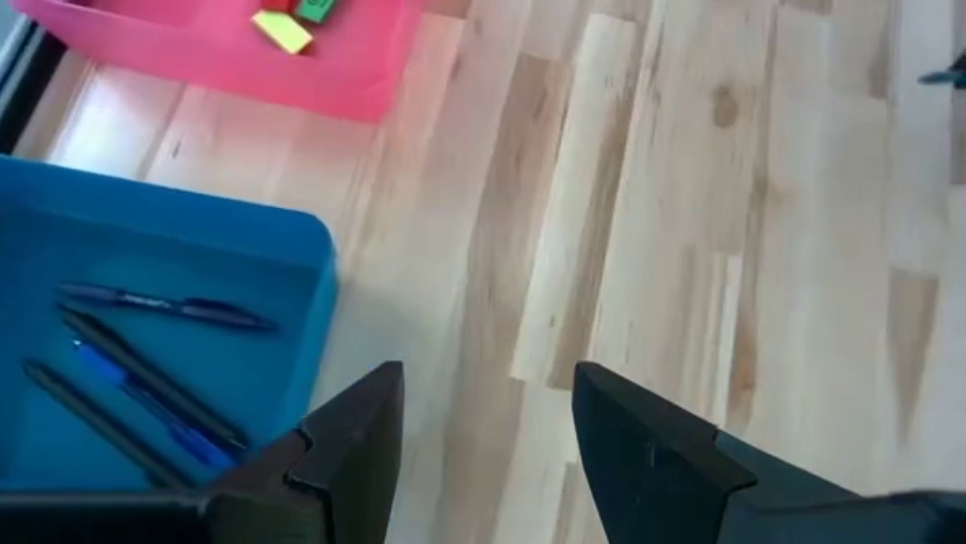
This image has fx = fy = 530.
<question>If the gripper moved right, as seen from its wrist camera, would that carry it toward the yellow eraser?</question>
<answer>no</answer>
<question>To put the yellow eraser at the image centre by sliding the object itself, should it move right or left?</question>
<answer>right</answer>
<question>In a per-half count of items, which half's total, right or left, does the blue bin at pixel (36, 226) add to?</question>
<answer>left</answer>
